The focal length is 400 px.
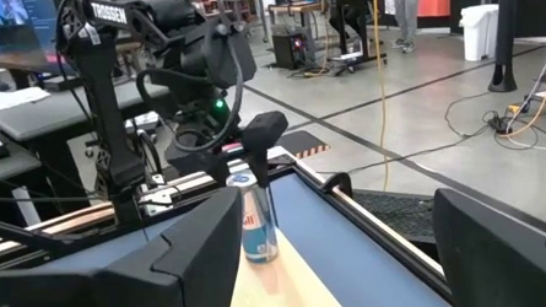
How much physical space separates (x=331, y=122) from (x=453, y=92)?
4.279ft

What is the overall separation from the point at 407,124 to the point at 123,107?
2574 millimetres

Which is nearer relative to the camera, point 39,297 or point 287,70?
point 39,297

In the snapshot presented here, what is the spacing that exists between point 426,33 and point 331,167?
15.554 feet

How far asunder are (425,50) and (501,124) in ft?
9.675

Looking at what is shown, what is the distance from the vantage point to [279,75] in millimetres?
5470

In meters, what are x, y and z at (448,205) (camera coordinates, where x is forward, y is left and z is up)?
(0.094, -0.043, -0.013)

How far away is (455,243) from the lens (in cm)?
9.0

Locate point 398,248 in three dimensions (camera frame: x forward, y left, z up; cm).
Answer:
(63.5, -20.4, -15.4)

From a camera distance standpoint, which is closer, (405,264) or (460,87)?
(405,264)

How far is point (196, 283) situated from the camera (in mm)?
73

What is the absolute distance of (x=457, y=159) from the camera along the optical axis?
103.31 inches

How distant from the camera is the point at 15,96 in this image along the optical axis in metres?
1.574

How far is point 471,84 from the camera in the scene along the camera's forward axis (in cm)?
393.3

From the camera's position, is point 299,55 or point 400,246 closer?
point 400,246

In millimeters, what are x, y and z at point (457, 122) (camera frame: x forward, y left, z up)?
(3171, -1529, 260)

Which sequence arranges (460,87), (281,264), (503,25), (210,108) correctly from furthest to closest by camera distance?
1. (460,87)
2. (503,25)
3. (281,264)
4. (210,108)

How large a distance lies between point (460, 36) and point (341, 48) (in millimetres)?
2008

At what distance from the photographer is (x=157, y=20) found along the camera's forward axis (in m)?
0.481

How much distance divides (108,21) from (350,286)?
51.1cm

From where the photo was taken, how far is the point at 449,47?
5.462m

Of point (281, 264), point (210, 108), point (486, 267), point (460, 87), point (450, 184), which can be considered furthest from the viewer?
point (460, 87)

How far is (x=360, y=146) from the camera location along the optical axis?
10.053 feet
